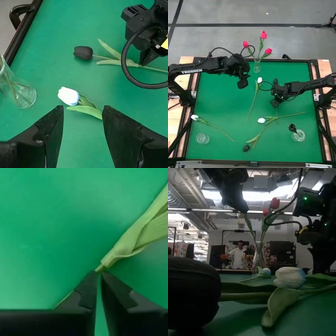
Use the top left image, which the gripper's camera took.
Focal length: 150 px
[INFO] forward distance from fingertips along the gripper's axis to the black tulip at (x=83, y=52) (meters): 0.28
